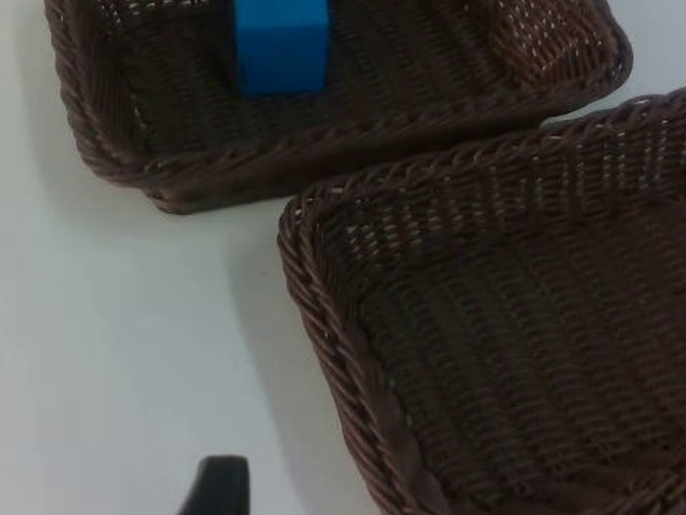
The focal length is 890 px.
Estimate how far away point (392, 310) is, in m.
0.450
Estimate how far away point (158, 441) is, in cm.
42.8
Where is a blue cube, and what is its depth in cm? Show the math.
Location: (280, 27)
Edges: (236, 30), (328, 26)
Size in pixels = sqrt((328 - 236)^2 + (30 - 26)^2) = 92 px
Real size: about 4.9 cm
Depth = focal length * real size / size in pixels = 890 * 4.9 / 92 = 47.4 cm
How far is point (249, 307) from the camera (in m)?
0.466
